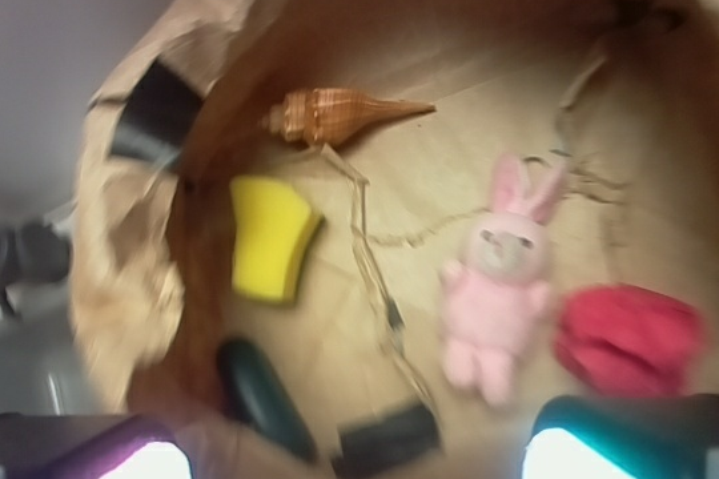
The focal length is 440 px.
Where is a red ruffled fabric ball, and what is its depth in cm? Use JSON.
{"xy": [630, 338], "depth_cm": 14.8}
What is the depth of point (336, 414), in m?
0.216
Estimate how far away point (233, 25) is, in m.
0.159
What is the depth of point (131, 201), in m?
0.147
